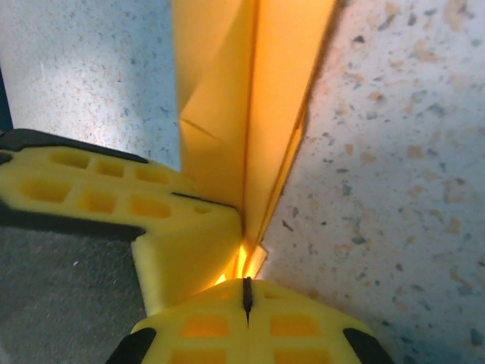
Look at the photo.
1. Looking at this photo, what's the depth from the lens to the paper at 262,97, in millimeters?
About 75mm.
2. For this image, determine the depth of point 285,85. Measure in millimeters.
Around 71mm.
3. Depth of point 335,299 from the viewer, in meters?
The depth is 0.076m.
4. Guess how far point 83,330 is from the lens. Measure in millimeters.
Approximately 67mm.
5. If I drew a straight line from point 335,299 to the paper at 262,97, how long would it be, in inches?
That's roughly 2.1in.
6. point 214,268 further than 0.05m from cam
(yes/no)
Yes.
